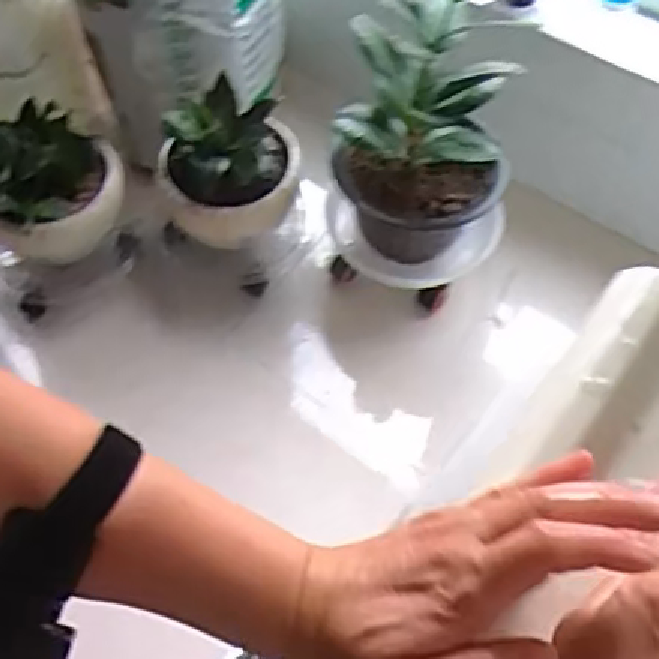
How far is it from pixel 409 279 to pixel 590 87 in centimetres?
41.9

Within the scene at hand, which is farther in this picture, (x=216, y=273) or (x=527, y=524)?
(x=216, y=273)

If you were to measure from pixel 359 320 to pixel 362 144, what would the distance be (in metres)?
0.349

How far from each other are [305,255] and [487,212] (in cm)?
36.2

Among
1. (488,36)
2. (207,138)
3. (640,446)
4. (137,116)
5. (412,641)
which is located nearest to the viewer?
(412,641)

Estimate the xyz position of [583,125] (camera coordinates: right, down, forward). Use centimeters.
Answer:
(41.4, -33.5, 148.8)

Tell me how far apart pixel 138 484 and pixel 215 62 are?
1.271 metres

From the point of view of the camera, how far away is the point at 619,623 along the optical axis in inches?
15.06

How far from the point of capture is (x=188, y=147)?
4.650 ft

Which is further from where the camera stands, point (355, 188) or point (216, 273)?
point (216, 273)

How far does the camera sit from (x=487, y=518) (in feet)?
1.265

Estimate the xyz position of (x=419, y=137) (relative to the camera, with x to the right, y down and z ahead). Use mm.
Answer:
(142, -304, 1420)

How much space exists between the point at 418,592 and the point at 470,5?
4.250 ft

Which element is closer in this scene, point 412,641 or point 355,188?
point 412,641

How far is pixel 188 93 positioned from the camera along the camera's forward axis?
57.91 inches

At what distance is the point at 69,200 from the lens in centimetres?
144.0

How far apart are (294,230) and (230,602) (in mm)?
1277

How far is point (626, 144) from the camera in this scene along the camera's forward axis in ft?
4.913

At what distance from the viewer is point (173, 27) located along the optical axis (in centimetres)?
144.0

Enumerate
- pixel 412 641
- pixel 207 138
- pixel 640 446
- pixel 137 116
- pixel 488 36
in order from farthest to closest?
pixel 137 116
pixel 207 138
pixel 488 36
pixel 640 446
pixel 412 641

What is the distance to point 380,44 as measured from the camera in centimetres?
131.7

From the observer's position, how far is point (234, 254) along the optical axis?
158.6 centimetres

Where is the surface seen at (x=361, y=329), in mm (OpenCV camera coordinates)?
(56, -1, 1643)
